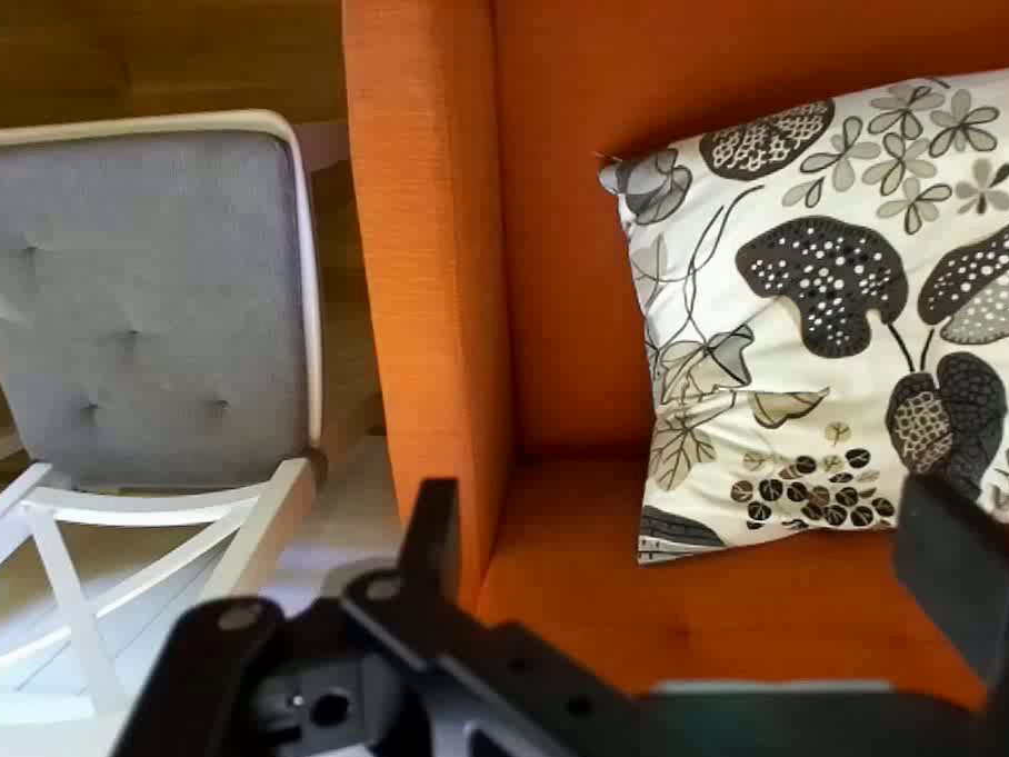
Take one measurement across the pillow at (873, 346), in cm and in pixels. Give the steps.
Actual size: about 38.1 cm
Edges: (871, 531), (876, 88)
Size in pixels = sqrt((876 - 871)^2 + (531 - 88)^2) = 443 px
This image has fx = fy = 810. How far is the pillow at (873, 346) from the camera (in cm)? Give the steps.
Depth = focal length * actual size / size in pixels = 810 * 38.1 / 443 = 69.7 cm
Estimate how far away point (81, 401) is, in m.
0.966
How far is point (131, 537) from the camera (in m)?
0.942
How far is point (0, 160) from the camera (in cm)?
86.9
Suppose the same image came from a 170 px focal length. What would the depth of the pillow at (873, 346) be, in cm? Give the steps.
Depth = focal length * actual size / size in pixels = 170 * 38.1 / 443 = 14.6 cm
